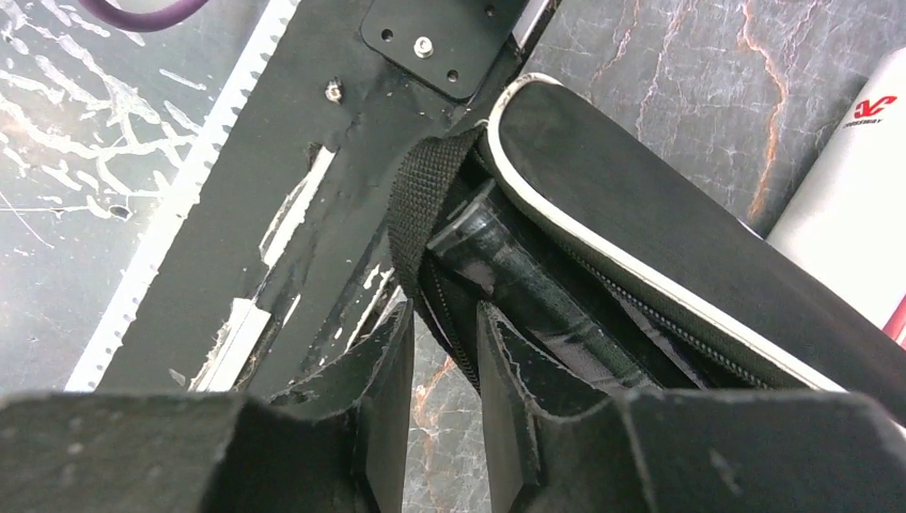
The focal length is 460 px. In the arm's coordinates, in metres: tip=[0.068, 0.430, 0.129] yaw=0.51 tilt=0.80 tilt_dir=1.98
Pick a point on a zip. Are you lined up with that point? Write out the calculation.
Zip: pixel (614, 289)
Where the gripper would land if lowered straight down: (445, 310)
Error right in the picture ≈ 0.043 m
Error up in the picture ≈ 0.011 m
Picture right, in the arm's axes = (cos(yaw), sin(yaw)) = (cos(0.51), sin(0.51)) = (0.873, 0.488)
Picture up, in the arm's axes = (-sin(yaw), cos(yaw)) = (-0.488, 0.873)
Move = error right · picture right + error up · picture up = 0.043 · (0.873, 0.488) + 0.011 · (-0.488, 0.873) = (0.032, 0.031) m
Goal = tip + move = (0.068, 0.430) + (0.032, 0.031) = (0.100, 0.461) m
Distance to move = √(0.032² + 0.031²) = 0.045 m
Lined up (within 0.02 m)? 0.045 ≥ 0.02, so no
